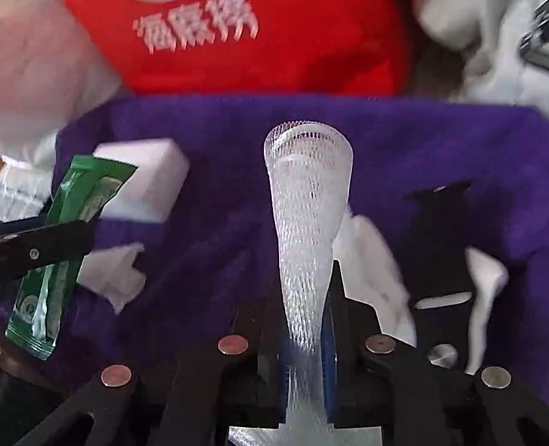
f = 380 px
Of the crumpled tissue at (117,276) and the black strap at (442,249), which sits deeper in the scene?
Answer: the crumpled tissue
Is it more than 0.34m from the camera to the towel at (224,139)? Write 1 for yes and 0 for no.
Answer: 0
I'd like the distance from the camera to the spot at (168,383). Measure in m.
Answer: 0.074m
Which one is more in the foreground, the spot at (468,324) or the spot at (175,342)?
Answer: the spot at (468,324)
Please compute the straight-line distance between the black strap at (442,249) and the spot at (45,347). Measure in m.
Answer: 0.213m
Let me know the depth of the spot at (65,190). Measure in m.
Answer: 0.197m
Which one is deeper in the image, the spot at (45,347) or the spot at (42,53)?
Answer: the spot at (42,53)
